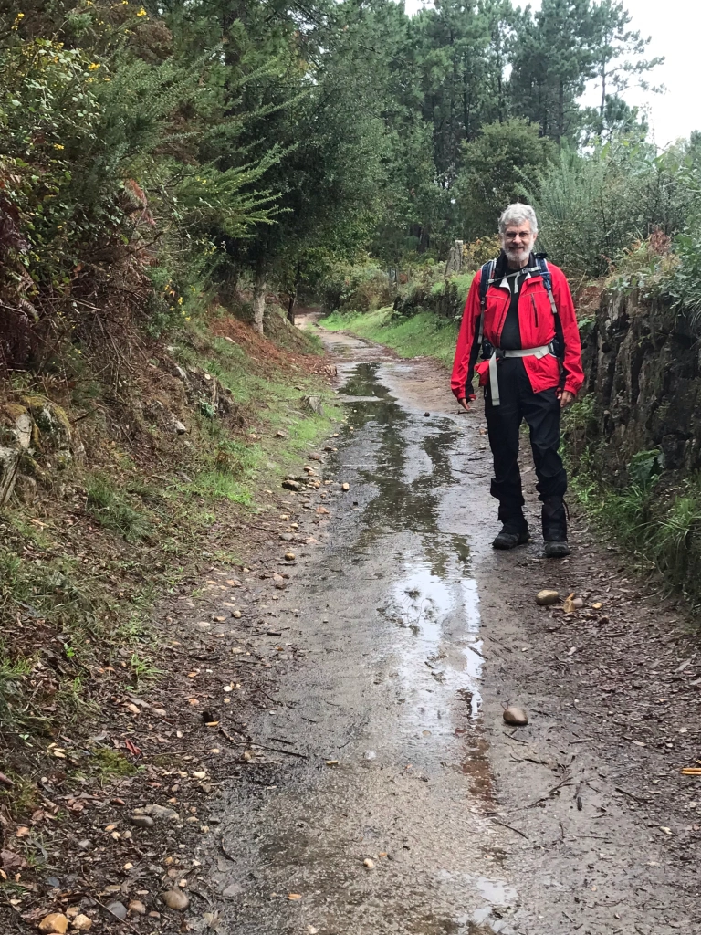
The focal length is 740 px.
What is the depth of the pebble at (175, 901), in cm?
235.9
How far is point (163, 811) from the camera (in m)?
2.773
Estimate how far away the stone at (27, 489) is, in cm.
435.9
